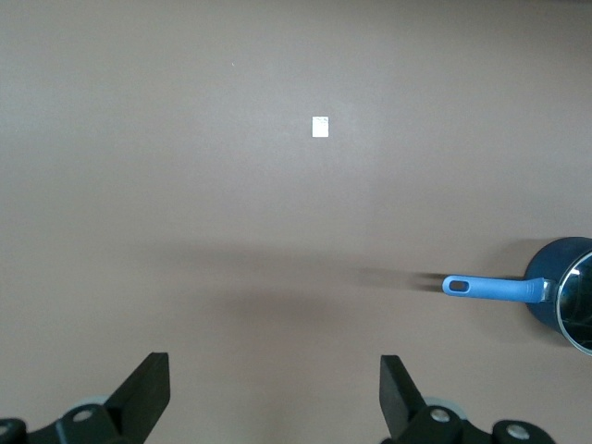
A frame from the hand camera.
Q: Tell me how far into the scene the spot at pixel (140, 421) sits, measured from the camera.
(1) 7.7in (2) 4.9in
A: 2
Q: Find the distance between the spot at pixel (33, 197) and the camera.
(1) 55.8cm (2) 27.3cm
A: 1
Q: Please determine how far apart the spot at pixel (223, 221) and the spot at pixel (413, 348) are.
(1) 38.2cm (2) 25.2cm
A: 1
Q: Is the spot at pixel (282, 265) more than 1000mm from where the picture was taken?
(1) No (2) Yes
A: 1
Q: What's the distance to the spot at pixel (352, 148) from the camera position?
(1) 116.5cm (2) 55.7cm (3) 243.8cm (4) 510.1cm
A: 2
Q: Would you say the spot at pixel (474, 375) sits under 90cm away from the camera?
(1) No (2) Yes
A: 2
